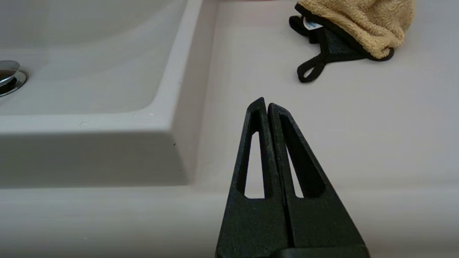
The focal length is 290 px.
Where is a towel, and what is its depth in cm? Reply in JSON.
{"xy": [358, 4], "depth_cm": 29.4}
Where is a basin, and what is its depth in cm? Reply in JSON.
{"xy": [101, 25], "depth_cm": 40.5}
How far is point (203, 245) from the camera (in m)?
0.178
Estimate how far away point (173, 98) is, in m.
0.195
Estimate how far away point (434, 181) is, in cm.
20.6
